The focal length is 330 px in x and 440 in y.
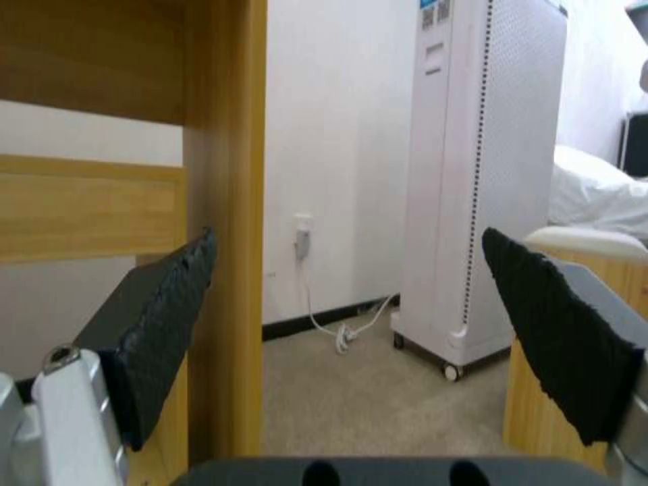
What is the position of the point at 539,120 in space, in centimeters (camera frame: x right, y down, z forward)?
(76.9, -32.7, 116.1)

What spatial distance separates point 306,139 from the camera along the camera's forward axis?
4.497 ft

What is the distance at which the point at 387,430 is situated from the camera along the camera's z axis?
86.6cm

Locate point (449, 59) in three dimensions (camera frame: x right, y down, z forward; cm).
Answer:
(40.7, -44.7, 106.2)

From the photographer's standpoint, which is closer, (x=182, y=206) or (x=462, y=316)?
(x=182, y=206)

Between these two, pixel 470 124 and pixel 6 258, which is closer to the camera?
pixel 6 258

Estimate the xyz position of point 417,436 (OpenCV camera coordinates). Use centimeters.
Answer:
(24.2, 38.2, 85.1)

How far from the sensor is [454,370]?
109.5cm

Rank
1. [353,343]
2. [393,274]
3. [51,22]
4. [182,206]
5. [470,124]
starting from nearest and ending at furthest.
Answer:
[182,206]
[51,22]
[470,124]
[353,343]
[393,274]

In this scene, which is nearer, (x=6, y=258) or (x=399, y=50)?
(x=6, y=258)

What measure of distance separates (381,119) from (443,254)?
0.701 metres

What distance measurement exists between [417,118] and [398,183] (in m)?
0.547

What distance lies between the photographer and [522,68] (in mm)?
1065

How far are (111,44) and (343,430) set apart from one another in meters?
0.850

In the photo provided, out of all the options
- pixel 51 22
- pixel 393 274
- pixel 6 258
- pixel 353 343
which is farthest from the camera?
pixel 393 274

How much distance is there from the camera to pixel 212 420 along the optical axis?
0.628 m

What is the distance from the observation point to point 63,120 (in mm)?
844

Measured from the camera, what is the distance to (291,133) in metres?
1.331

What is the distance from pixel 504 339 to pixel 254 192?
1.125 meters

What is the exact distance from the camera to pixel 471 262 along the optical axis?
1.050 metres

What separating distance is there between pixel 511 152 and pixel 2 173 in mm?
1251

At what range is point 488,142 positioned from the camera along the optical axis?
1.028 meters

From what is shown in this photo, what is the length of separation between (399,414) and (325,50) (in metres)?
1.098
